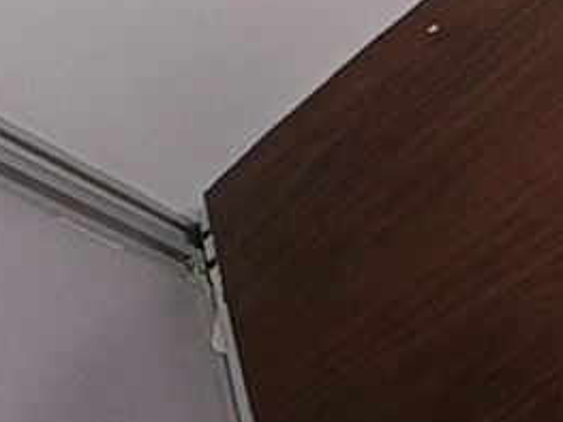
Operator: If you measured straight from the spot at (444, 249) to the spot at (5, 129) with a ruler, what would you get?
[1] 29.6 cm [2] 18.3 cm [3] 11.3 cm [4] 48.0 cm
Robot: 1
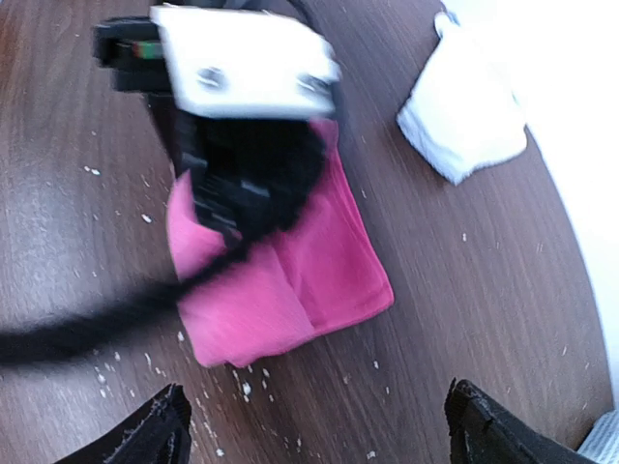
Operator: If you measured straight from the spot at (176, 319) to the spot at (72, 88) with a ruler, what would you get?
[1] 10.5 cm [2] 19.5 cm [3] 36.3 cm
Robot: 2
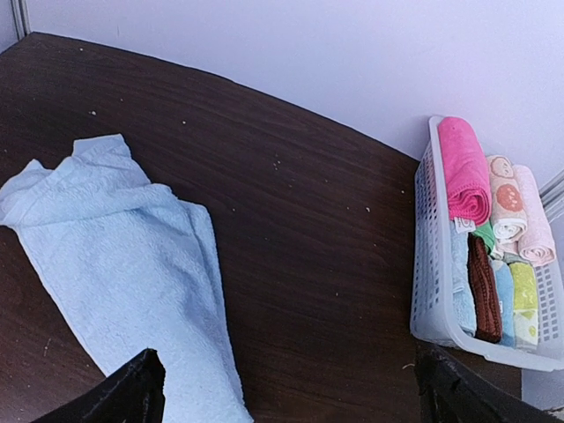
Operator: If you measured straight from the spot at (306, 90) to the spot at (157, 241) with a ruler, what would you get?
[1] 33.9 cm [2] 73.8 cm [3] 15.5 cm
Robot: 1
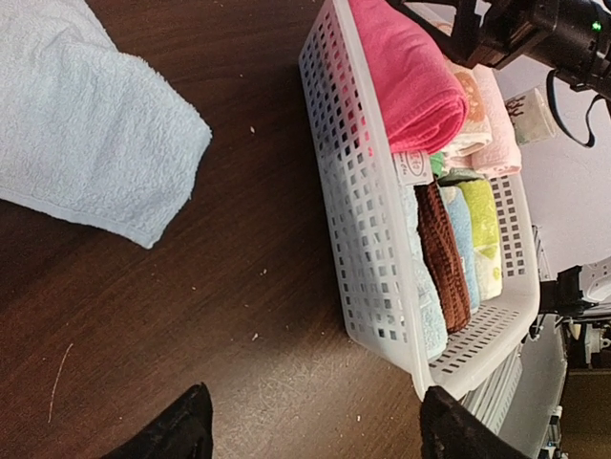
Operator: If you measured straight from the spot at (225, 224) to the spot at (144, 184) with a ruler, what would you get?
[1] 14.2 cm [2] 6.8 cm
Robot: 2
